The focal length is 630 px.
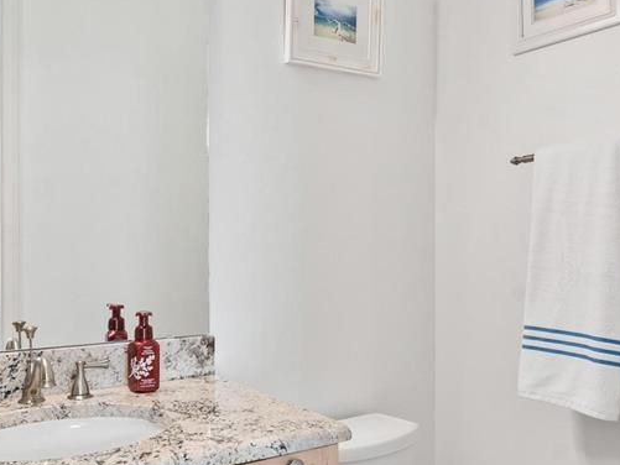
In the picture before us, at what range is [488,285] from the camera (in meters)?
1.94

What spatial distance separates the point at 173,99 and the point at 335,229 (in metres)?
0.59

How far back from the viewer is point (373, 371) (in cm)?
191

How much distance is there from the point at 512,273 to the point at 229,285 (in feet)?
2.68

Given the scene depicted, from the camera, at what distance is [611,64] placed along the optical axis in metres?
1.67

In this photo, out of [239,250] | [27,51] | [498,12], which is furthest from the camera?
[498,12]

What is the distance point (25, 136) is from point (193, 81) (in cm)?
44

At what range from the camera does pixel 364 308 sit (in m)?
1.89

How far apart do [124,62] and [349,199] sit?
74 centimetres

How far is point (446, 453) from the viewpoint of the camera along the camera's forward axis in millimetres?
2052

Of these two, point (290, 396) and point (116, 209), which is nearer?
point (116, 209)

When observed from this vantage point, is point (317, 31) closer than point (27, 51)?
No

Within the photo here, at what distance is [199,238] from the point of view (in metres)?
1.55

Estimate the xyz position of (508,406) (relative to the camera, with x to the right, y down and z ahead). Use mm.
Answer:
(560, 501, 1885)

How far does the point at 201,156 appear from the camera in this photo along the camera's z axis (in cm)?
157

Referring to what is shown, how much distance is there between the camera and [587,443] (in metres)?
1.70

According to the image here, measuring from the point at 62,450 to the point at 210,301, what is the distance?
54 centimetres

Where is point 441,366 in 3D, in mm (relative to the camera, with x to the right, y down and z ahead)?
(408, 428, 2064)

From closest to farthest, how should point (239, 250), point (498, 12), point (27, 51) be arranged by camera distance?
1. point (27, 51)
2. point (239, 250)
3. point (498, 12)

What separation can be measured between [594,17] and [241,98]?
35.7 inches

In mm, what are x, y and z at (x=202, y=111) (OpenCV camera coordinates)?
(-273, -302, 1576)

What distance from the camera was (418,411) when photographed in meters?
2.03

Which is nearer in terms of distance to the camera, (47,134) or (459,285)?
(47,134)
